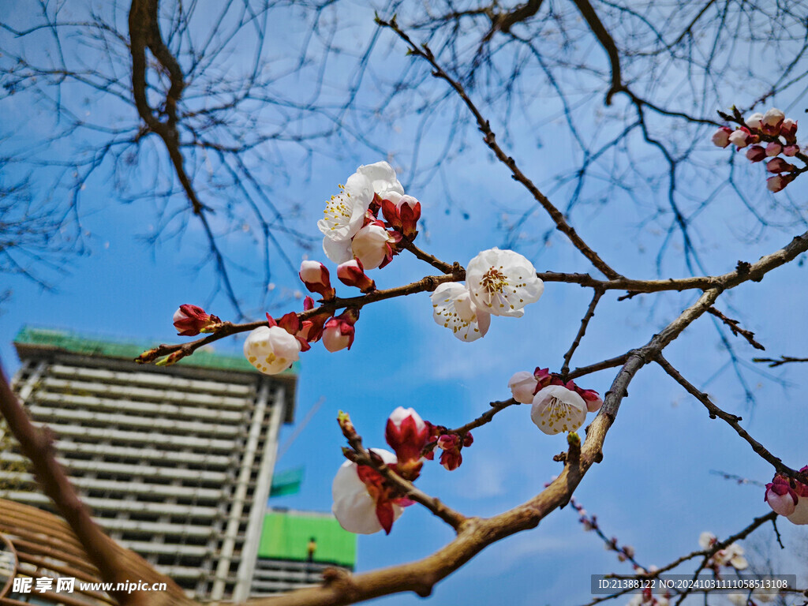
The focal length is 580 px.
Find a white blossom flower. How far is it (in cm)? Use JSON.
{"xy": [354, 207], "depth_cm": 17.1}
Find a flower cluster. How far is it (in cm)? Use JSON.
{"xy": [352, 259], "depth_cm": 16.8}
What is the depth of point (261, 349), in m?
0.147
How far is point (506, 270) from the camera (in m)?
0.166
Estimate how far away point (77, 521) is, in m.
0.075
